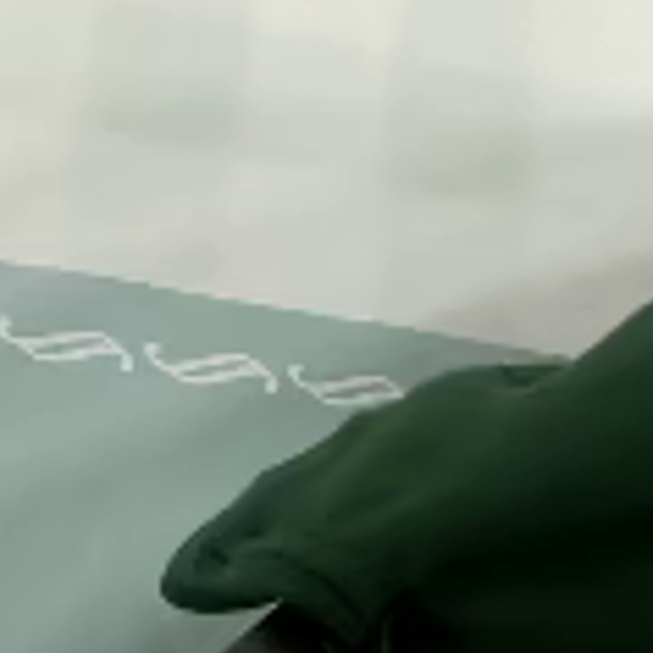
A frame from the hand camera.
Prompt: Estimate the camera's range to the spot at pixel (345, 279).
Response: about 33.1 cm

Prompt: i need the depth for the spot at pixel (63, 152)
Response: about 33.0 cm

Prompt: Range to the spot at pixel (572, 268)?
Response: about 34.3 cm

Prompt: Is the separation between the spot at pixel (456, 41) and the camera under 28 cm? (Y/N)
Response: N

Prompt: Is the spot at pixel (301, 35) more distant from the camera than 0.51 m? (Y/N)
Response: N

